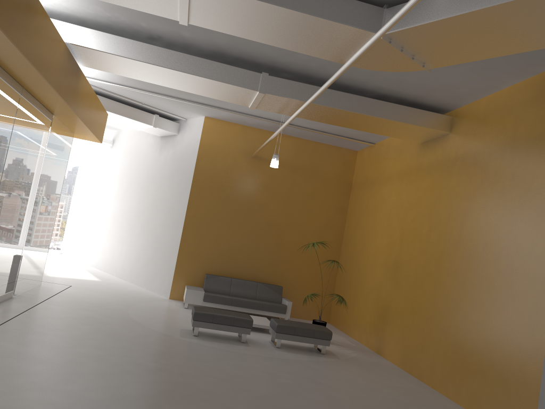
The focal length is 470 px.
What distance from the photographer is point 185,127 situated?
12219mm

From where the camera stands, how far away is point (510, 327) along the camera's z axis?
5793 millimetres

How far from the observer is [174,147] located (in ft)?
40.8

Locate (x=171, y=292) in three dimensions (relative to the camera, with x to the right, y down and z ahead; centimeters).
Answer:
(-240, 208, 1124)

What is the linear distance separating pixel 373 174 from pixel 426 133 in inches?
109

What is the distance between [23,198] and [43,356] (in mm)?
3404

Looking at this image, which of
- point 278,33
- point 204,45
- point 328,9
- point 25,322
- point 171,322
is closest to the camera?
point 328,9

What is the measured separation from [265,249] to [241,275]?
870 mm

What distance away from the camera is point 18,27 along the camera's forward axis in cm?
503

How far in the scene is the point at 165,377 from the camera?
17.6 feet

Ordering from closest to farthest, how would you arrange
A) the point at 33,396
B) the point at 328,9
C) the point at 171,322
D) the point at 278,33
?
the point at 33,396, the point at 328,9, the point at 278,33, the point at 171,322

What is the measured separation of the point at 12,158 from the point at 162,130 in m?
5.56

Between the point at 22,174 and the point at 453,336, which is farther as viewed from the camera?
the point at 22,174

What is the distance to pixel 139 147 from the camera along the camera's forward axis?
14.1 meters

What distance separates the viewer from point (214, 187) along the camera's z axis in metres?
11.6

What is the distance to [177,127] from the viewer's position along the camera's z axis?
12.4 metres

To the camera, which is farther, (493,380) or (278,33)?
(493,380)

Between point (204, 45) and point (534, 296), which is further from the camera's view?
point (204, 45)

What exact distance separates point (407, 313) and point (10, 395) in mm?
6228

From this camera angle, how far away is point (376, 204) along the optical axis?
10.5 metres

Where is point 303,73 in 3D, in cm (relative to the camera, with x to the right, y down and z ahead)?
(50, -212, 764)

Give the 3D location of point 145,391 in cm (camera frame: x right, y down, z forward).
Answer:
(-130, 190, 482)

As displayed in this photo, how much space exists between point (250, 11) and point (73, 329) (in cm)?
497
